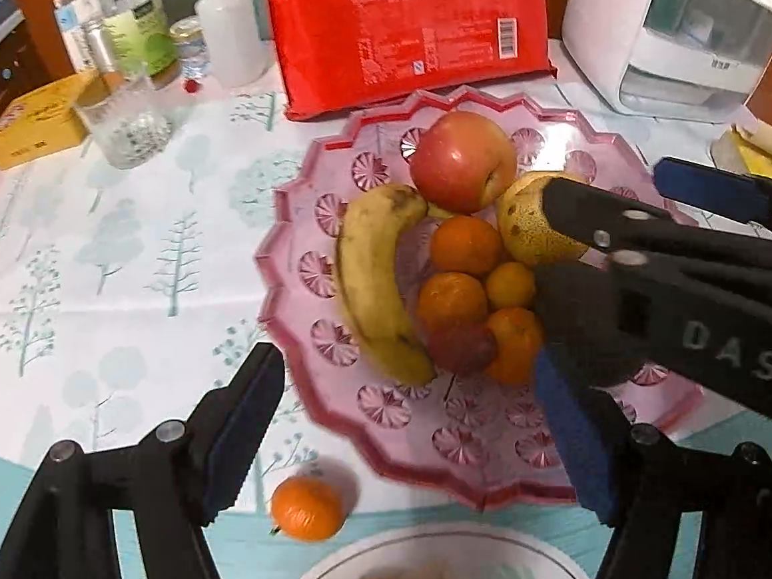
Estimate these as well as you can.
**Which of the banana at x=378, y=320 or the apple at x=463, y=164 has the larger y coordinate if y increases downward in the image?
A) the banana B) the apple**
A

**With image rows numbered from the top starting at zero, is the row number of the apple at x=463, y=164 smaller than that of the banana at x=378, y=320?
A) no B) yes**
B

